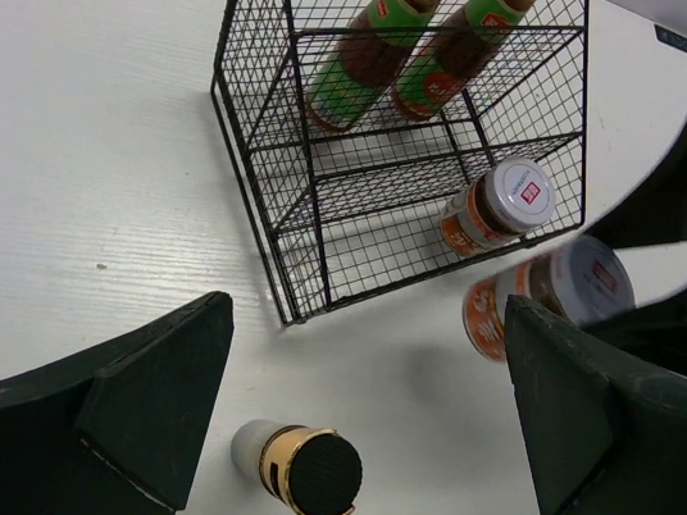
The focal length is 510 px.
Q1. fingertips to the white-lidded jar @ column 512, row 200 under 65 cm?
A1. yes

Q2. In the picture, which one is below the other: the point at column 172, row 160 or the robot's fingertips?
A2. the robot's fingertips

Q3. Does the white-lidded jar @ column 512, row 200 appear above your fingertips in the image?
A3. yes

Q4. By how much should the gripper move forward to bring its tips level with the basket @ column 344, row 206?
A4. 24.6 cm

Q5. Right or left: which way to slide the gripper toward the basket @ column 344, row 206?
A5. left

